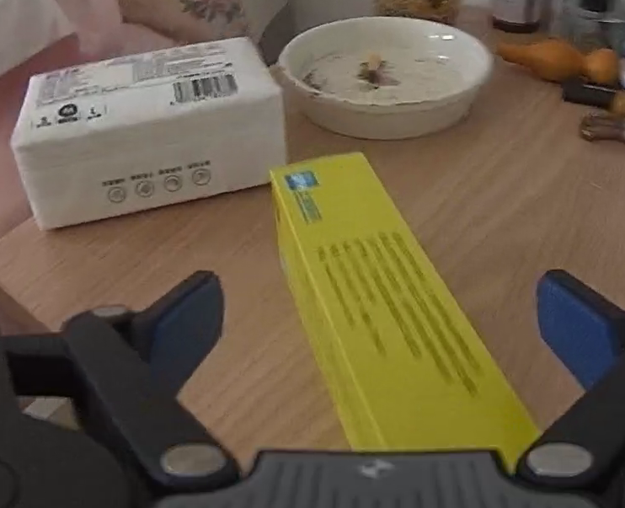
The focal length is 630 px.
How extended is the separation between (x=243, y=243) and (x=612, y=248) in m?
0.175

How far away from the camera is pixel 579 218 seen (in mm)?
292

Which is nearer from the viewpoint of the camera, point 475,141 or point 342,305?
point 342,305

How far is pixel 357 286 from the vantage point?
19.9 centimetres

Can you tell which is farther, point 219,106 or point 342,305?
point 219,106

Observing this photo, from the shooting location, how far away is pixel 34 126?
0.274 m

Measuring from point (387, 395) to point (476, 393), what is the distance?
0.023m

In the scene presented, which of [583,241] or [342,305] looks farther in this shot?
[583,241]

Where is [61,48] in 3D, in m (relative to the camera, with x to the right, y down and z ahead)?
(-0.196, -0.147, 0.432)

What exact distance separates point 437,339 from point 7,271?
0.711 ft

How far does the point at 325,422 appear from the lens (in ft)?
0.720

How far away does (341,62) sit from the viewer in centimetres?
41.6

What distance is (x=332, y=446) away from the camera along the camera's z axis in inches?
8.35

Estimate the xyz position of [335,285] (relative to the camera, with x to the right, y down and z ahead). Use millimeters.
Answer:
(7, 10, 201)

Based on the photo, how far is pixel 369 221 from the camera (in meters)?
0.222

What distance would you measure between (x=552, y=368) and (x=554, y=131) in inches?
7.14

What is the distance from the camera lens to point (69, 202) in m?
0.294

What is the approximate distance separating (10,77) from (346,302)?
0.390 m

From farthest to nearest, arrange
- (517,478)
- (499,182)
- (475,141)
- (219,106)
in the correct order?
1. (475,141)
2. (499,182)
3. (219,106)
4. (517,478)

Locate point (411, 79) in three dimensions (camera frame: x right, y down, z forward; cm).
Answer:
(6.6, -11.6, 40.1)

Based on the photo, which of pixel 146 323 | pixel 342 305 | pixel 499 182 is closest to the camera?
pixel 146 323

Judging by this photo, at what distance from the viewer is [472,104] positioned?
38.2 cm

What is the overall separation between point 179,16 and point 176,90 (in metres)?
0.298
